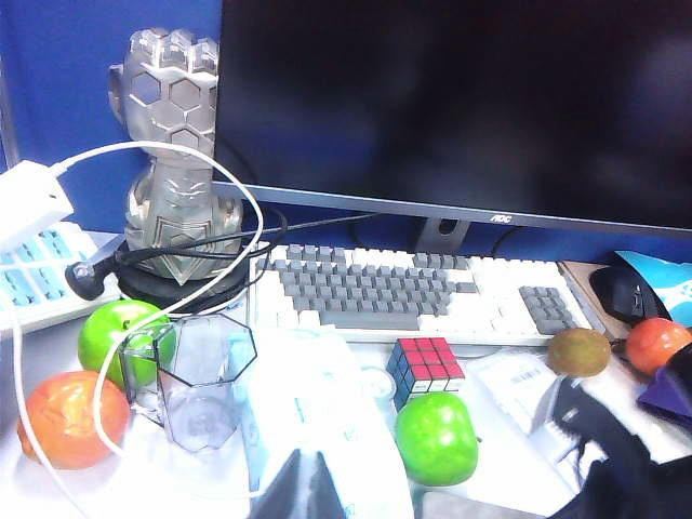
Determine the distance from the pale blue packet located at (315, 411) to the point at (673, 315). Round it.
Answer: 55 cm
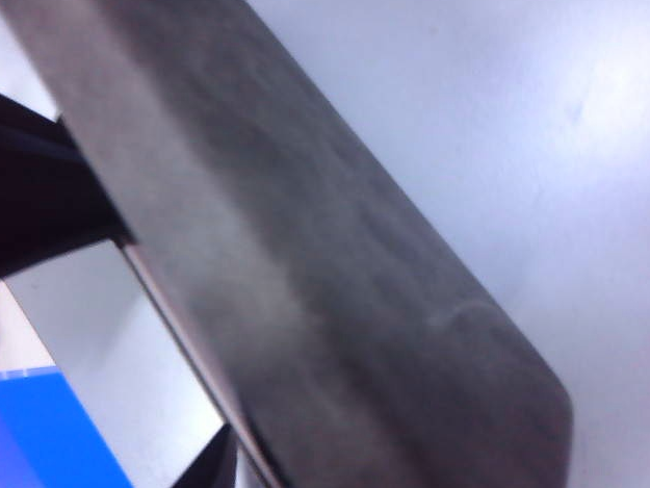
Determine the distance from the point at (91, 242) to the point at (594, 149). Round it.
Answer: 13 cm
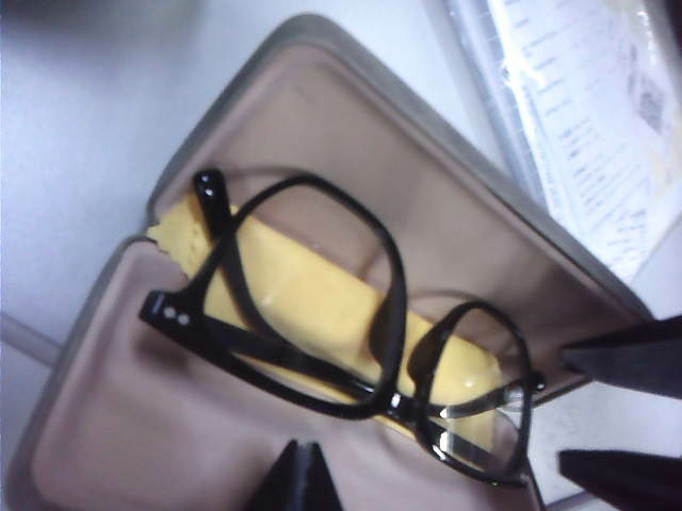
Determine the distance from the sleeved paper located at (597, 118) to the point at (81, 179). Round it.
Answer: 24 cm
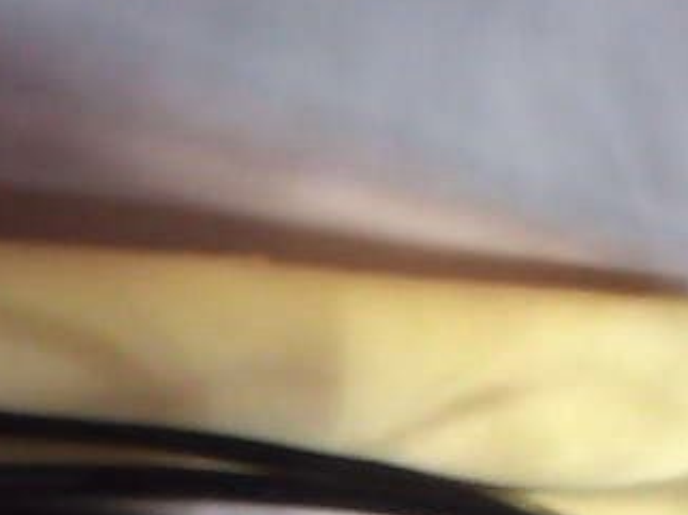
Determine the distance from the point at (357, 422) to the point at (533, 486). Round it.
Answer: 3 cm
